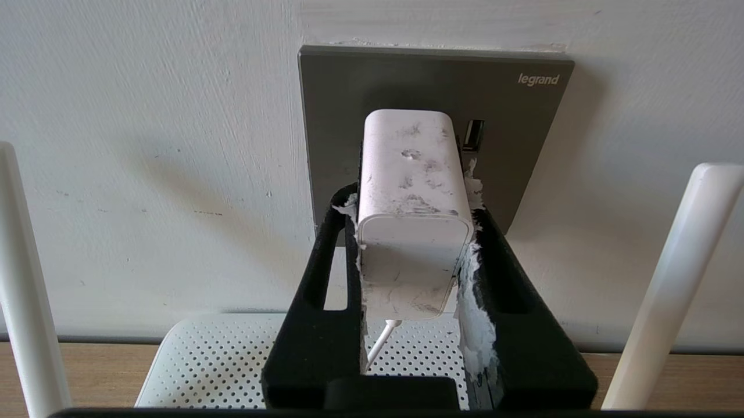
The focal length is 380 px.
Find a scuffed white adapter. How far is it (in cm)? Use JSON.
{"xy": [414, 233], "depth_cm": 10.2}
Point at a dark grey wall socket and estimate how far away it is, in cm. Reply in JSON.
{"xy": [497, 90], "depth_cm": 12.4}
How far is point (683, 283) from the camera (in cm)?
12.4
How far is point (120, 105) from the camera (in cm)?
14.0
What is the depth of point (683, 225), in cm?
11.9
